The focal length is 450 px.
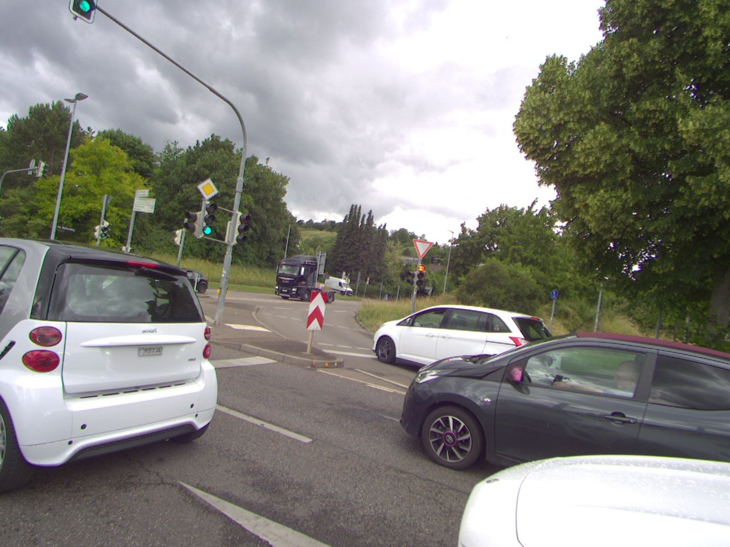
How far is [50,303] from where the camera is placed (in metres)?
2.60

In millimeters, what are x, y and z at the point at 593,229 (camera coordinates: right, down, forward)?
(4944, -910, 10046)

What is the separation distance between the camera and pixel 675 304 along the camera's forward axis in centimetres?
1241

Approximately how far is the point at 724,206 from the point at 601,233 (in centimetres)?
209

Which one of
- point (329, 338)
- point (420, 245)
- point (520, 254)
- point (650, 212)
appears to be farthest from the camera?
point (520, 254)

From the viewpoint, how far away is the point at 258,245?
203ft

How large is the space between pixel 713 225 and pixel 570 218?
434 centimetres

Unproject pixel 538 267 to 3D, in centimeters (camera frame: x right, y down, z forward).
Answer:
(1266, -42, 3366)

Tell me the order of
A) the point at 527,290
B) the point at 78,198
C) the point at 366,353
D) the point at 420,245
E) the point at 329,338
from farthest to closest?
the point at 78,198 → the point at 527,290 → the point at 420,245 → the point at 329,338 → the point at 366,353

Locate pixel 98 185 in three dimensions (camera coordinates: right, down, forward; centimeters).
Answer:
(-2839, -903, 4687)

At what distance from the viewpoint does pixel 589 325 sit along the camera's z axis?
28215 millimetres

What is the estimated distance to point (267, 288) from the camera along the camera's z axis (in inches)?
1971

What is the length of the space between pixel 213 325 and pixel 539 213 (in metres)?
36.8

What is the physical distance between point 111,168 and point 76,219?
10.2 meters

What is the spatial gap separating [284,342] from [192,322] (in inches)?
283

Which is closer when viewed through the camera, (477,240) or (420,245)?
(420,245)

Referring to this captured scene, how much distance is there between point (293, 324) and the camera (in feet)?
55.8

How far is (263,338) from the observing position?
11071 millimetres

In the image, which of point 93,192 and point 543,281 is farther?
point 93,192

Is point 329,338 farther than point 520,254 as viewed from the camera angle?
No

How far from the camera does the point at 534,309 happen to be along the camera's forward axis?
1052 inches

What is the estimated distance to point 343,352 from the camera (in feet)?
37.8

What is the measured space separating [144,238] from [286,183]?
2041 centimetres
